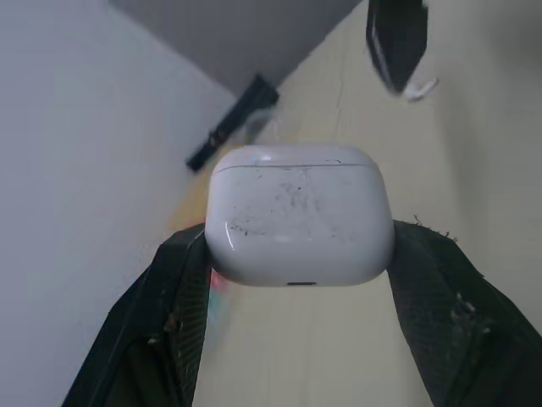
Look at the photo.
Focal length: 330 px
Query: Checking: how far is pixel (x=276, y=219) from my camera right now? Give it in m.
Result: 0.086 m
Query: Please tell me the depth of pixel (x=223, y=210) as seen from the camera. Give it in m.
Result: 0.088 m
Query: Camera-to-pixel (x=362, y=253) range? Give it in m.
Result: 0.082 m
